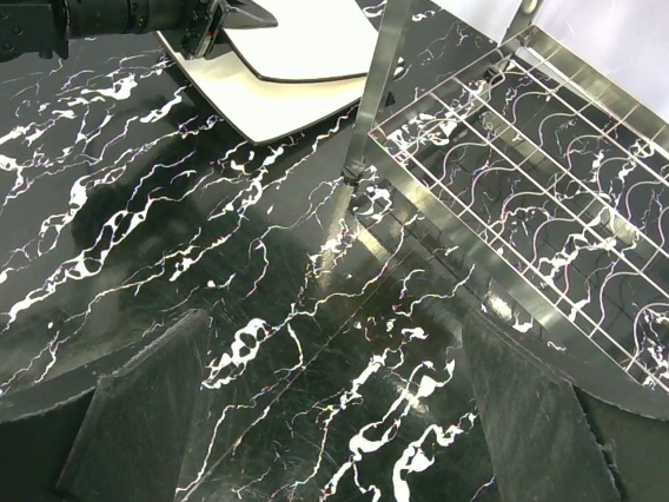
I need to know which is nearer the camera, the surface at <307, 151> or the surface at <306, 396>. The surface at <306, 396>
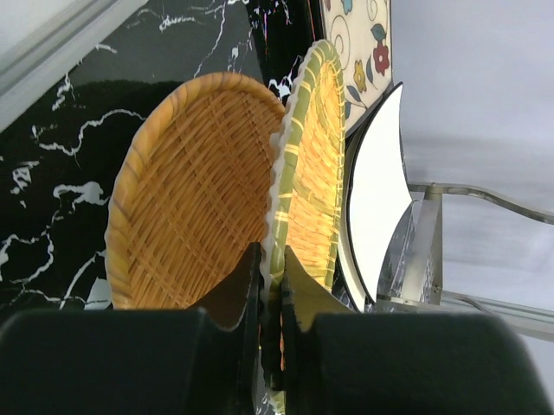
I need to know which is nearer the camera, the surface at <196, 13> or the surface at <409, 165>. The surface at <196, 13>
